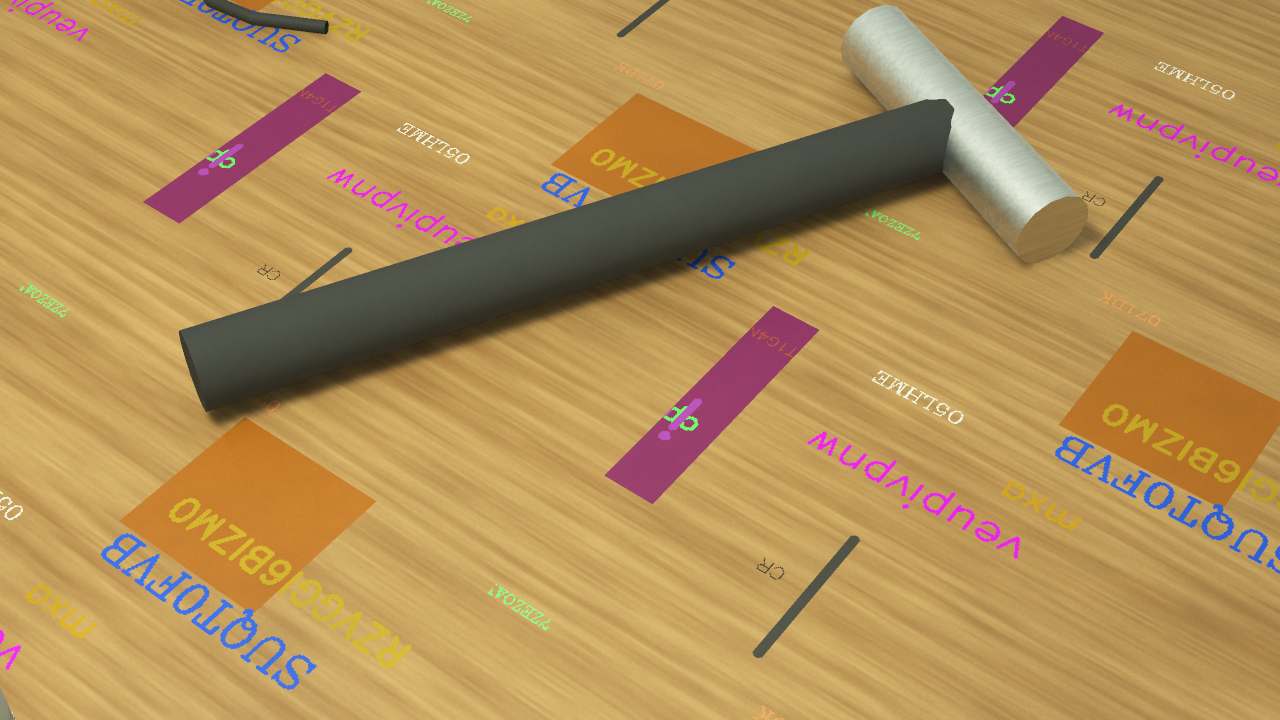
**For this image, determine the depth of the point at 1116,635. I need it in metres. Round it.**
0.48

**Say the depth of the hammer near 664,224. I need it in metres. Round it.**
0.56

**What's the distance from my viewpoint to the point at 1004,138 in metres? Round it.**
0.58

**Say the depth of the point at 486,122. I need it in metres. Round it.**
0.62

